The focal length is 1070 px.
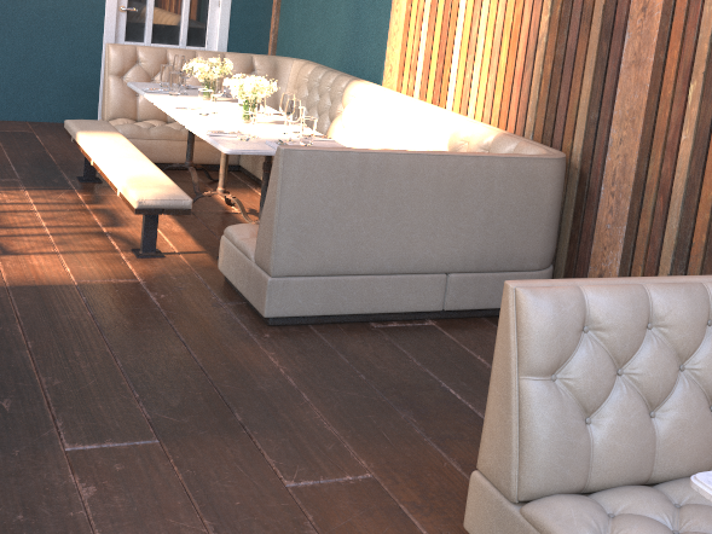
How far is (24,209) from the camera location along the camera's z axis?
660 cm

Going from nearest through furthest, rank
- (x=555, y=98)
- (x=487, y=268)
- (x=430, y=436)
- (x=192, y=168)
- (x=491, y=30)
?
(x=430, y=436) < (x=487, y=268) < (x=555, y=98) < (x=491, y=30) < (x=192, y=168)

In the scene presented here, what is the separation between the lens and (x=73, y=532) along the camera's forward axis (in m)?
3.23

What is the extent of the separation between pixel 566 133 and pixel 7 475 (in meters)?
3.46

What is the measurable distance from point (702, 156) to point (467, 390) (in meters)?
1.53

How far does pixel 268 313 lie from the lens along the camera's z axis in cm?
502

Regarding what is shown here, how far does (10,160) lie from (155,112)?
1178 mm

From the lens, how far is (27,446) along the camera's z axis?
12.1ft

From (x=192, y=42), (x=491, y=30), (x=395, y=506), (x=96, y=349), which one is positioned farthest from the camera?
(x=192, y=42)

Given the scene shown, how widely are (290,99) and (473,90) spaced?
4.21ft

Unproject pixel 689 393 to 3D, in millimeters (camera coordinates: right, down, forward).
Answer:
(1021, 385, 3285)

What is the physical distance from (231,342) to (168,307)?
20.1 inches

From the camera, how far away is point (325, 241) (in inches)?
198

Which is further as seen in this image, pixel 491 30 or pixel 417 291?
pixel 491 30

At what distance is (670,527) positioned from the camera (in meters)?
3.04

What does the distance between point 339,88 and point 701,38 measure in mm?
3687

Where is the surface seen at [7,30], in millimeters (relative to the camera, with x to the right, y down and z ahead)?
(-2982, -2026, 9134)

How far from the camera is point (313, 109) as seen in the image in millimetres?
8308

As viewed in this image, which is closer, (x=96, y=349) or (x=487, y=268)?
(x=96, y=349)

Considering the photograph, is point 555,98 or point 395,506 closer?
point 395,506

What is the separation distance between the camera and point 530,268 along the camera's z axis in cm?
557

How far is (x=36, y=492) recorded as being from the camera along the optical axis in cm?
342

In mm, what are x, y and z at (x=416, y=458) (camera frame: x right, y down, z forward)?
(219, 684, 3919)
